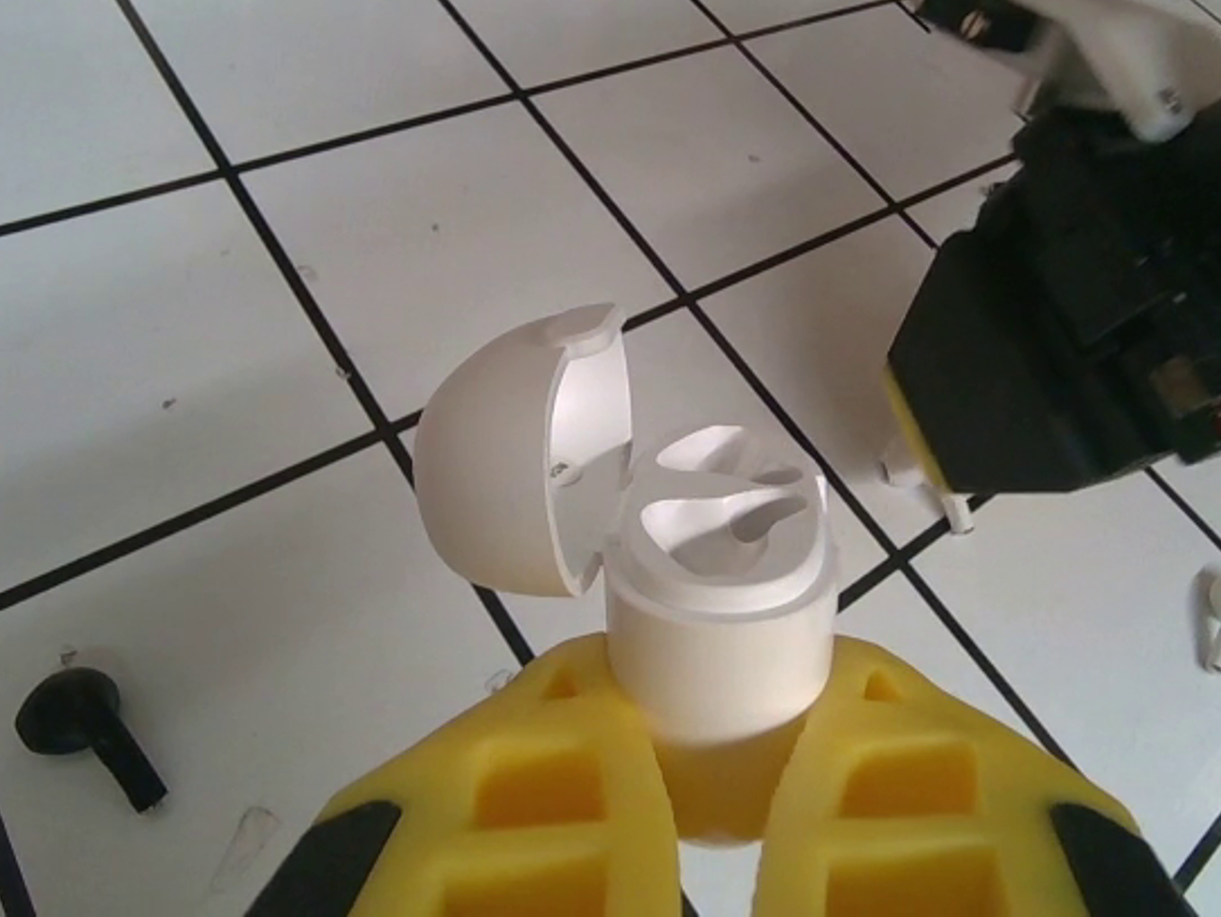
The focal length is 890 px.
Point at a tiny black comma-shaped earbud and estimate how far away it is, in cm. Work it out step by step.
Location: (75, 719)
Opposite edges: (32, 691), (147, 757)
Size in the image = √((147 − 32)² + (757 − 691)²) = 133 px
Physical size ≈ 2.5 cm
Depth = focal length × physical size ÷ size in the image = 890 × 2.5 ÷ 133 = 16.7 cm
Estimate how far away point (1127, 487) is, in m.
0.281
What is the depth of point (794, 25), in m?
0.377
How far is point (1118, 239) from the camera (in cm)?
15.3
